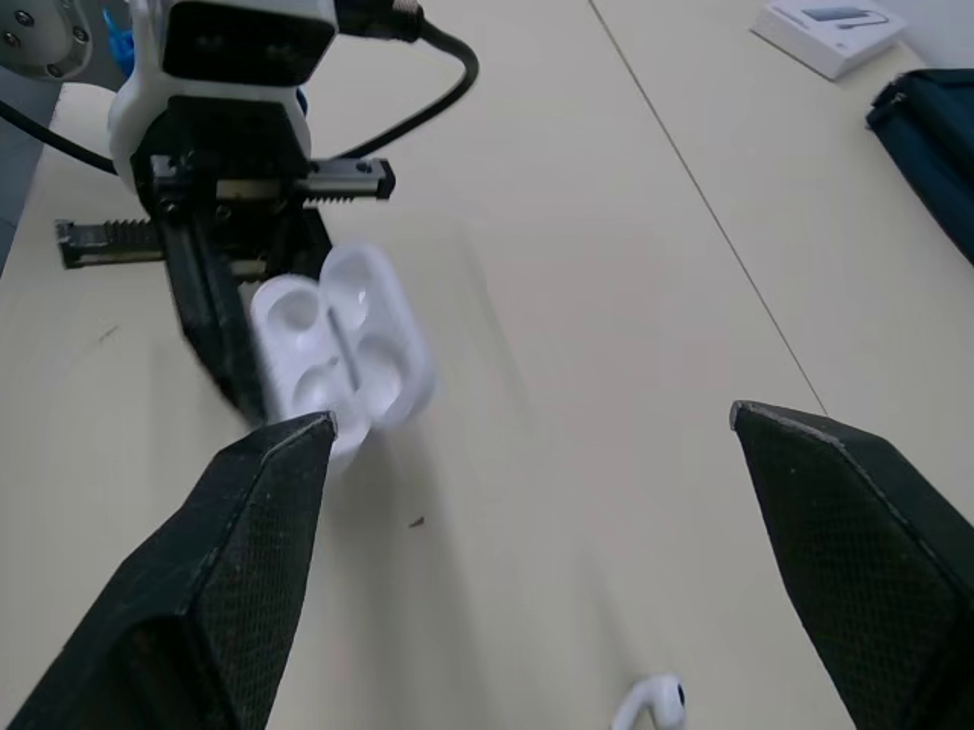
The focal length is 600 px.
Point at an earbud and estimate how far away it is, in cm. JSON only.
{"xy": [646, 703], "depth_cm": 21.8}
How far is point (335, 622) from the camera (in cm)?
21.1
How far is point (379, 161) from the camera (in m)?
0.209
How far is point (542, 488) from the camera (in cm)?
26.0
